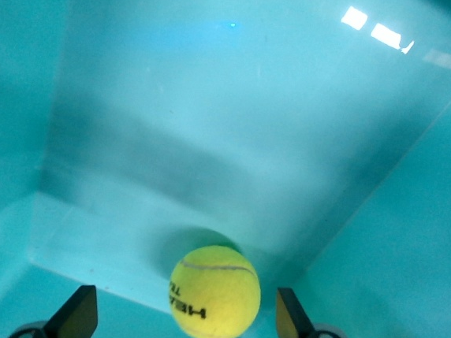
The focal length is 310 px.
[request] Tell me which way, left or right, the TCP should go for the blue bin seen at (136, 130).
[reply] left
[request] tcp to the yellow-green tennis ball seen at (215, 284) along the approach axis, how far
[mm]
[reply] 23mm
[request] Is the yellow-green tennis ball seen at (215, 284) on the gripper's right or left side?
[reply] right
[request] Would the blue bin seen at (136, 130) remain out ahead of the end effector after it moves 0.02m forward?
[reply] yes
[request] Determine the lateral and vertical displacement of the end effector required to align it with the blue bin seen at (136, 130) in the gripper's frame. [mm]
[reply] left: 34mm; up: 89mm
